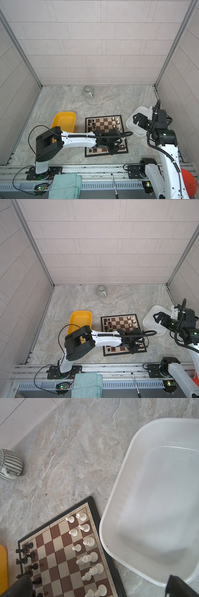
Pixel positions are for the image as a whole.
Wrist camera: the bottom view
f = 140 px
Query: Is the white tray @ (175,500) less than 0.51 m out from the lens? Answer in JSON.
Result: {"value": true}
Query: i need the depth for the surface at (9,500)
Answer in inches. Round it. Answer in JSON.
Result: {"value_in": 21}
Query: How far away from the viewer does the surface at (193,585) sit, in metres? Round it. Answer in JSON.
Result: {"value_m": 0.23}
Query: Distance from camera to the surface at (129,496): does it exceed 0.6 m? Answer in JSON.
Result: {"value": false}
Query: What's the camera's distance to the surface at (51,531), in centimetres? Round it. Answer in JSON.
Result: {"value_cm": 38}
